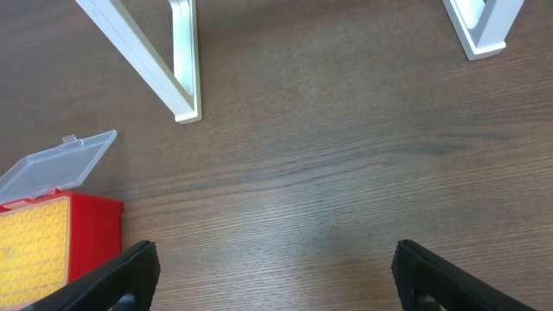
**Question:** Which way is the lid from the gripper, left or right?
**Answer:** That's left.

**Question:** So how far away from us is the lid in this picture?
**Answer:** Roughly 31.9 cm from the viewpoint.

